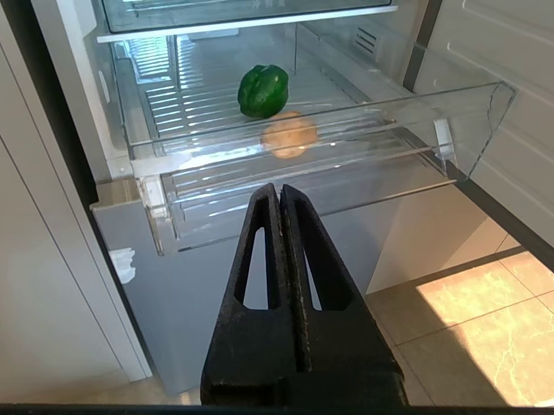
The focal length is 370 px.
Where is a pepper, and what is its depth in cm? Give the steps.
Position in the image: (264, 90)
Endpoints: (238, 91), (288, 91)
Apparent size = 288 − 238 = 50 px
Real size ≈ 8.2 cm
Distance from the camera = focal length × real size ÷ apparent size = 370 × 8.2 ÷ 50 = 60.7 cm
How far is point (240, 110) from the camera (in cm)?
61.6
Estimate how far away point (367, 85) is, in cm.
67.0
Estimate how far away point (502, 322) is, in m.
1.240
